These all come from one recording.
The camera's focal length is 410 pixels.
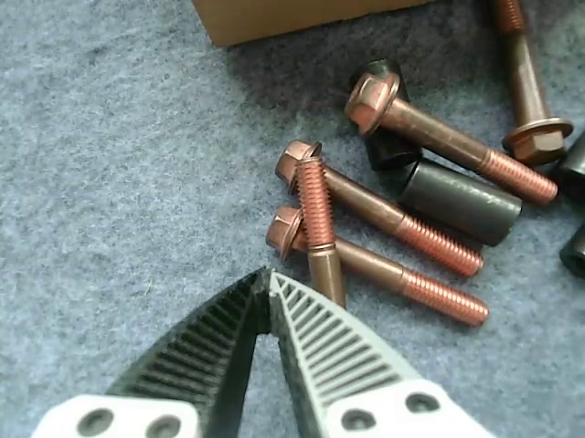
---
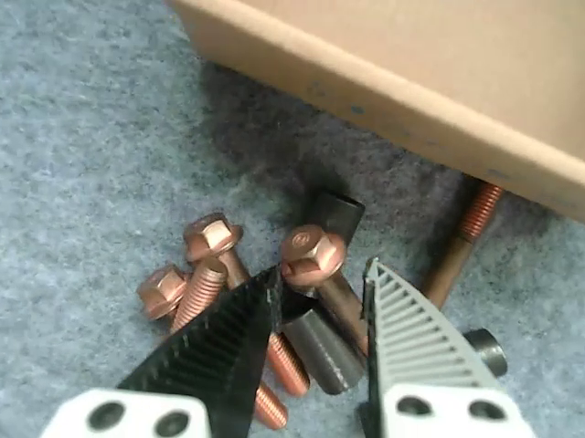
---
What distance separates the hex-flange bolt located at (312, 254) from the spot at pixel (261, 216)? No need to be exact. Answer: 36 mm
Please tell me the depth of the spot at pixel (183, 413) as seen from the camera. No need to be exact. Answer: 73 mm
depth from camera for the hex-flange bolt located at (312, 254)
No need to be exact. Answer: 117 mm
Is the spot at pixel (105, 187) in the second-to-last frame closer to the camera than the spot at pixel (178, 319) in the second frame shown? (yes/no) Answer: No
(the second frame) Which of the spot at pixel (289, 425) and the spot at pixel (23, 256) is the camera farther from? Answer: The spot at pixel (289, 425)
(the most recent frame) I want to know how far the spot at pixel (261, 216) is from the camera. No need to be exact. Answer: 147 mm
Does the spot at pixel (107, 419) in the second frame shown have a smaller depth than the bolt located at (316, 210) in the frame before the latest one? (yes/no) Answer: Yes
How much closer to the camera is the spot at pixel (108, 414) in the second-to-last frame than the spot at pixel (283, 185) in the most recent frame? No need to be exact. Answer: 73 mm
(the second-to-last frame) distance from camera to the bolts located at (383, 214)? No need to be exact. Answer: 136 mm
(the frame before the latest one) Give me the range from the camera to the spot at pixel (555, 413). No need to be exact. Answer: 129 mm
